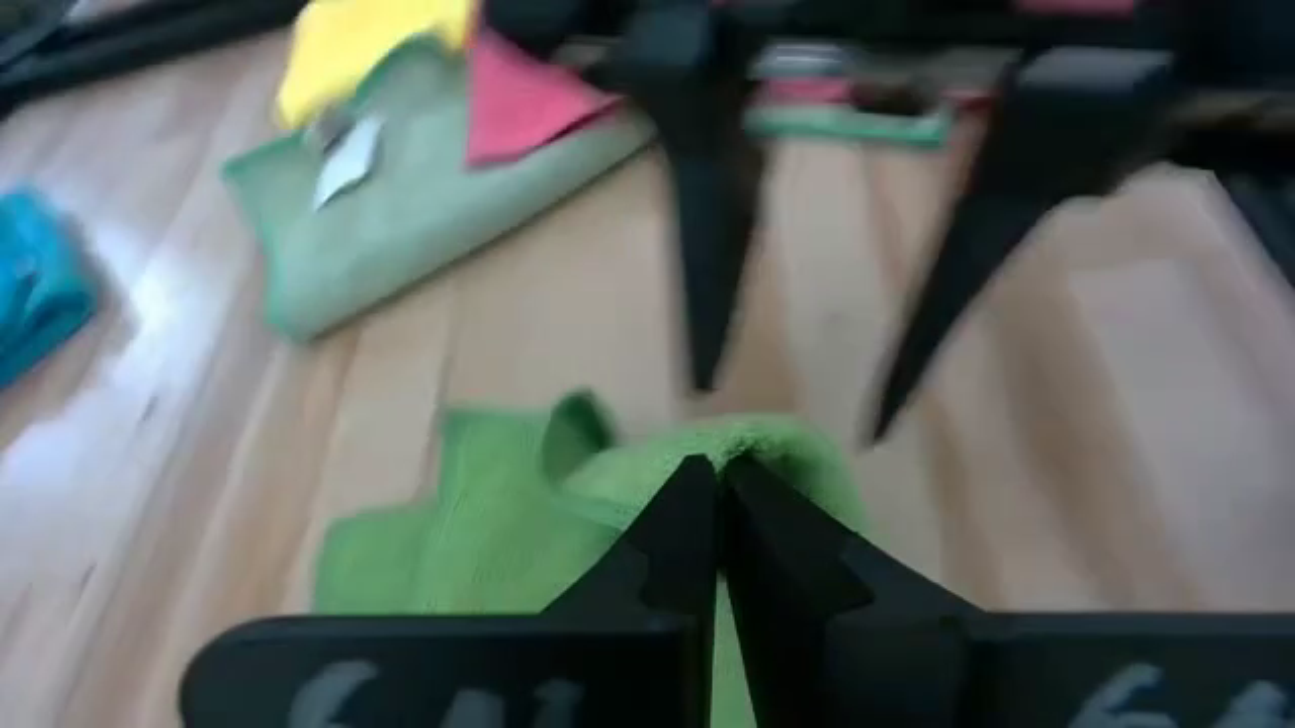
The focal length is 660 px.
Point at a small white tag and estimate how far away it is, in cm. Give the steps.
Position in the image: (349, 164)
Opposite edges: (314, 201), (382, 126)
Span in the image = √((382 - 314)² + (201 - 126)²) = 101 px
True span ≈ 5.3 cm
Depth = focal length × true span / span in the image = 660 × 5.3 / 101 = 34.6 cm
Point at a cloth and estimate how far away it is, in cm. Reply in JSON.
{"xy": [47, 290], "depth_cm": 32.5}
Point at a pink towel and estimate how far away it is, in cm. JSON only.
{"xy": [533, 100], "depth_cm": 30.8}
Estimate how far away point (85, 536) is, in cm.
25.9
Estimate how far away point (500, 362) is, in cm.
25.4
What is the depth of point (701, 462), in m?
0.10
